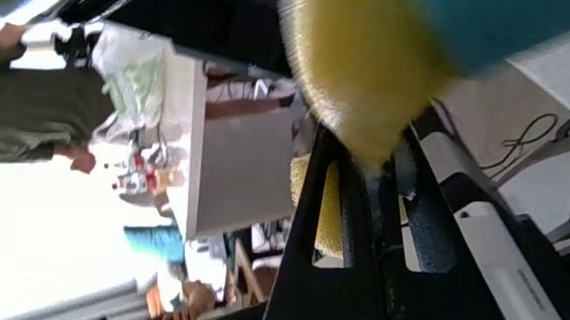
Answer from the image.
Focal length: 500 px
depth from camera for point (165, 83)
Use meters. Roughly 1.604 meters.
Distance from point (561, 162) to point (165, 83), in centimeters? That's roughly 115.9 centimeters.
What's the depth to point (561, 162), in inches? The depth is 41.5 inches.
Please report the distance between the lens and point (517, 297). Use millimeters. Maybe 419 millimeters.
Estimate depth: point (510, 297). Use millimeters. Around 421 millimeters.
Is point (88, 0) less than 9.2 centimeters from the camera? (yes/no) no
